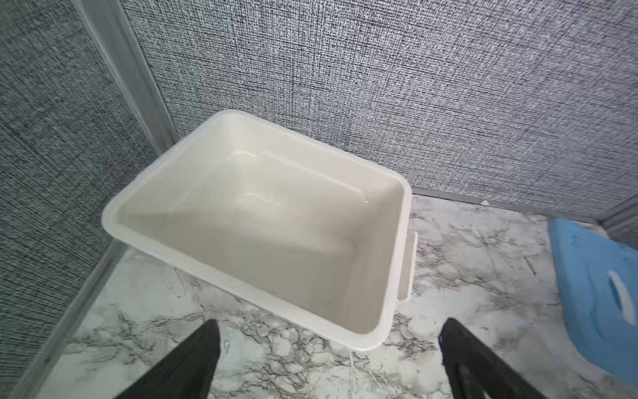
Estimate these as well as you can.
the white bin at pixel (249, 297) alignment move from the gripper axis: Left by 7.5 centimeters, down by 8.3 centimeters.
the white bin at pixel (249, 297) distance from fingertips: 14.5 centimeters.
